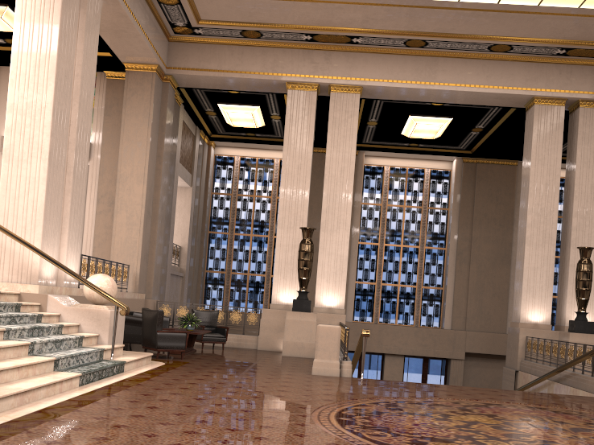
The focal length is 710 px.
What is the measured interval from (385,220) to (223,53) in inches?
366

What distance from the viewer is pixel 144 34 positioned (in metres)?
15.0

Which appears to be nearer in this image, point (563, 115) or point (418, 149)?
point (563, 115)

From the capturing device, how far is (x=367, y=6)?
15020 mm

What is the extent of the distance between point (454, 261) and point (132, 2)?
13.6 meters

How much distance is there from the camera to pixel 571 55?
16635mm

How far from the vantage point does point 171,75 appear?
17.2 m

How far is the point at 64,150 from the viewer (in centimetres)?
1116

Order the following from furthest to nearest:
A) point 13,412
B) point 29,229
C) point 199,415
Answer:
point 29,229 > point 199,415 > point 13,412

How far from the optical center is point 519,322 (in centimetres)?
1640

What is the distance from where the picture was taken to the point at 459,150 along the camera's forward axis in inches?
918

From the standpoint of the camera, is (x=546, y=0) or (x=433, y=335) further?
(x=433, y=335)

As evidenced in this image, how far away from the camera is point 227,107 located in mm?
19910

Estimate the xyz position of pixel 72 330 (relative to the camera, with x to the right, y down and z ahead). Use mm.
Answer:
(-3193, 1533, 9950)

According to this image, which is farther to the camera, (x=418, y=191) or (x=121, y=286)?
(x=418, y=191)

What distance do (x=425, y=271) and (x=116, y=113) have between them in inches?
461

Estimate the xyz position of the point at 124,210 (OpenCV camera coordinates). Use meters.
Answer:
(-3.95, -0.27, 16.24)

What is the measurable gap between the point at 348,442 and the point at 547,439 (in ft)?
7.17

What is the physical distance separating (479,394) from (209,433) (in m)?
5.67

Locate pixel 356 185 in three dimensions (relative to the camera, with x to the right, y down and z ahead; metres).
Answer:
(1.95, -1.21, 23.72)

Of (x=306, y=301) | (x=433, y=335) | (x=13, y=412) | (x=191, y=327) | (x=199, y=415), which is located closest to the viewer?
(x=13, y=412)

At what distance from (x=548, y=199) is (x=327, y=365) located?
26.8 feet

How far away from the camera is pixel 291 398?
8036 millimetres
